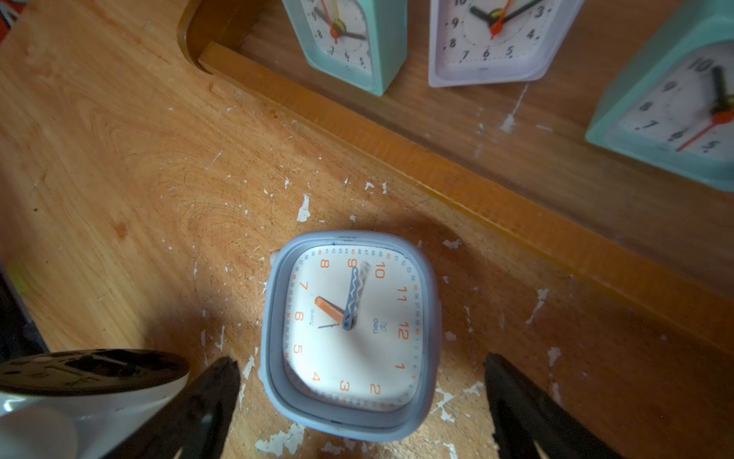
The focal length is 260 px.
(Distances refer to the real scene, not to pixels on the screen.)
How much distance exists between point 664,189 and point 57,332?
447 mm

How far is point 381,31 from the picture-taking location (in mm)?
122

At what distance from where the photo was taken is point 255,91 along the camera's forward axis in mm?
183

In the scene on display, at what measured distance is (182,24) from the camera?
18.8 cm

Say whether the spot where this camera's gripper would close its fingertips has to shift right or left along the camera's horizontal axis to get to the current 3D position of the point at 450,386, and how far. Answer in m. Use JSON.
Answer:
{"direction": "right", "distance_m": 0.051}

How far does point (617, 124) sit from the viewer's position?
4.52 inches

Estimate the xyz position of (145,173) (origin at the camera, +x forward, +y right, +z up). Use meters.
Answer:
(0.230, -0.192, 0.042)

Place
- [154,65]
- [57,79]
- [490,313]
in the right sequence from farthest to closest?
[57,79], [154,65], [490,313]

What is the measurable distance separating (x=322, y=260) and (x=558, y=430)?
0.110 meters

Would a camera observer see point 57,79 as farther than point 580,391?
Yes

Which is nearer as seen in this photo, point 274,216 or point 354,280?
point 354,280

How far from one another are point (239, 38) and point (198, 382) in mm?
242

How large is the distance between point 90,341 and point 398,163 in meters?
0.286

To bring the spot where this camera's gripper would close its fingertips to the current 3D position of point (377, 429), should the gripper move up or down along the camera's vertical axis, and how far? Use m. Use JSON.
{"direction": "down", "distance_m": 0.037}

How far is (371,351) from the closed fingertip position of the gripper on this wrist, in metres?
0.036

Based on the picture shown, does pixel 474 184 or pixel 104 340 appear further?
pixel 104 340

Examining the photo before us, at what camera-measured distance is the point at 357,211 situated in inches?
6.92

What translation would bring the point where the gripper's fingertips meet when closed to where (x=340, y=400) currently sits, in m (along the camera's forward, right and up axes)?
(0.032, -0.010, -0.031)

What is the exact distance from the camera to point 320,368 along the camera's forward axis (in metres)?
0.131

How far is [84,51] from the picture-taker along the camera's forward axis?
28.4cm

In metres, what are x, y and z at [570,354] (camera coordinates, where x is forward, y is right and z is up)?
(0.134, 0.111, -0.064)

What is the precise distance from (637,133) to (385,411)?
16.4 cm

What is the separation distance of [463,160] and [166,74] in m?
0.280

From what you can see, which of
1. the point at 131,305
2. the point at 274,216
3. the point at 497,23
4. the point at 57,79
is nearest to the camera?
the point at 497,23

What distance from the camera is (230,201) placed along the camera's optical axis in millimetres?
203

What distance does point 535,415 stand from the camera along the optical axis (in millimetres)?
71

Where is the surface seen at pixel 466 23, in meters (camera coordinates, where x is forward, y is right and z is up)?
(0.120, 0.050, 0.087)
